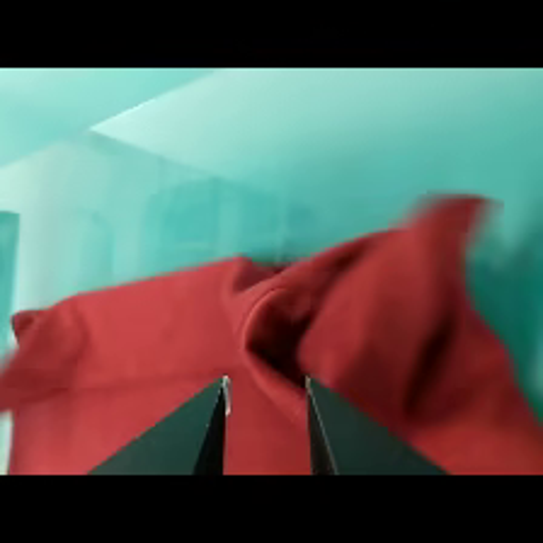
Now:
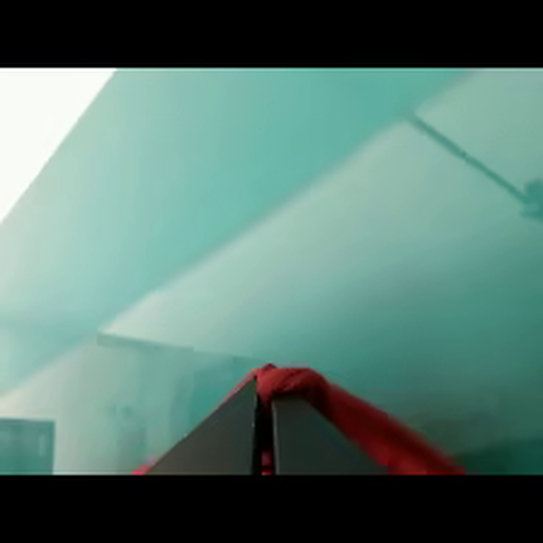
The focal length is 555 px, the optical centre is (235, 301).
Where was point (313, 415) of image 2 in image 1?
on the gripper
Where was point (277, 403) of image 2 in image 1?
on the gripper
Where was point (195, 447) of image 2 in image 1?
on the gripper
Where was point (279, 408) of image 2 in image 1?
on the gripper
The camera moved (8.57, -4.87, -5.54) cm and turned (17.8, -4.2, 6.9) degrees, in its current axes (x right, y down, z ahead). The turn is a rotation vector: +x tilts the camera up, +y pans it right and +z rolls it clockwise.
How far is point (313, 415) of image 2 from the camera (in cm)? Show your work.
In image 1: it moves with the camera, so can't triangulate
Depth ≈ 13.1 cm
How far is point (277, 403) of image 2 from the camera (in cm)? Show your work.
In image 1: it moves with the camera, so can't triangulate
Depth ≈ 14.2 cm
